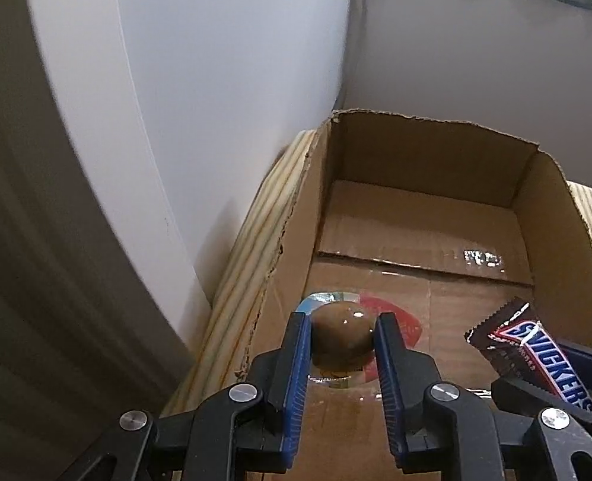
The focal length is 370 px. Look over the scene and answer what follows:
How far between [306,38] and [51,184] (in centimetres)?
32.7

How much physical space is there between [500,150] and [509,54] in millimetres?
505

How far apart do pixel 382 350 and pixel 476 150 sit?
7.83 inches

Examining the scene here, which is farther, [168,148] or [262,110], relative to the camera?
[262,110]

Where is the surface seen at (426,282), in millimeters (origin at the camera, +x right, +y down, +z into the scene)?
(80, 27, 215)

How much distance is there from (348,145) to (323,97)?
0.964 ft

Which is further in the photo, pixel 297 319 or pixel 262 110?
pixel 262 110

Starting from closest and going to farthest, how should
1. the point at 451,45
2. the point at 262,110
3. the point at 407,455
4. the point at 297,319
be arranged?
1. the point at 407,455
2. the point at 297,319
3. the point at 262,110
4. the point at 451,45

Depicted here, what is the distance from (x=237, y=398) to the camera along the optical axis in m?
0.079

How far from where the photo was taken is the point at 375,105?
72.6 cm

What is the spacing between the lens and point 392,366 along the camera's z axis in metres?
0.089

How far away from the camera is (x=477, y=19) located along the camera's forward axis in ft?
1.717

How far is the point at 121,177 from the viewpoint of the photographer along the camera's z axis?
110mm

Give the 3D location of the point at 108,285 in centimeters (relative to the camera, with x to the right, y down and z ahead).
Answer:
(-8.2, 2.0, 14.3)

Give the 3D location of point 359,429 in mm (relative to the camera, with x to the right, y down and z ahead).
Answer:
(28, 92, 159)

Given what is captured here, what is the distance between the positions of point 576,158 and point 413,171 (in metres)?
0.705

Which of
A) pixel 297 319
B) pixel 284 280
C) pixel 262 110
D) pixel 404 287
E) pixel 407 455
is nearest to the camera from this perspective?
pixel 407 455

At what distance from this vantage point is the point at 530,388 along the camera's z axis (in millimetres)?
107

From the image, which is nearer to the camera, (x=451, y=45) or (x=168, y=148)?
(x=168, y=148)

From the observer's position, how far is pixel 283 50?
282mm

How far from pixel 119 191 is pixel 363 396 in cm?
14.4

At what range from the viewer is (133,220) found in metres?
0.122

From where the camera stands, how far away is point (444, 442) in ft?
0.211
